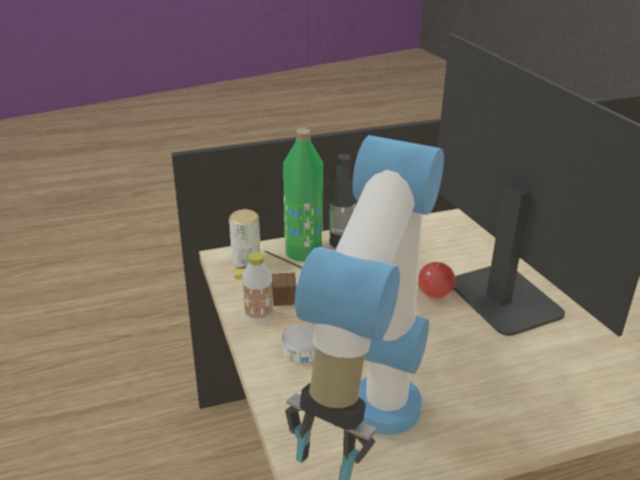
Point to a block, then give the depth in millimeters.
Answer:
(283, 289), 1544 millimeters

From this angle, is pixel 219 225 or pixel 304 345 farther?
pixel 219 225

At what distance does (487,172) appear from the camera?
5.066 ft

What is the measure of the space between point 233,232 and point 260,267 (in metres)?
0.210

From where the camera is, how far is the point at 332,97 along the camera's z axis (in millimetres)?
4746

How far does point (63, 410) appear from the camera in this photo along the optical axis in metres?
2.391

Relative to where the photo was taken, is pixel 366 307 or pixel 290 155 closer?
pixel 366 307

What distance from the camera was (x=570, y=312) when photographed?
1.558m

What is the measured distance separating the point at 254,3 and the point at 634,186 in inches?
158.43

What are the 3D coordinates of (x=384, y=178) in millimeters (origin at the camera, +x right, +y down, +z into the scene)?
(86, -82, 975)

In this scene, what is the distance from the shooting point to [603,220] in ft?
4.158

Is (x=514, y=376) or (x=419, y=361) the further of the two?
(x=514, y=376)

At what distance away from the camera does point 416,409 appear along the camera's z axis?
4.156 feet

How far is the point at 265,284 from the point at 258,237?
220mm

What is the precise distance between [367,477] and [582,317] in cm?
63.6

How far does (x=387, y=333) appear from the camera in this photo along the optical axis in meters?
1.168

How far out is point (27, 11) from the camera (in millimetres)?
4174

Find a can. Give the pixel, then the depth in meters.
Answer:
(244, 236), 1.636 meters

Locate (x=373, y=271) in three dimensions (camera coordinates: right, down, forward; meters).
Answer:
(0.063, 0.037, 0.861)
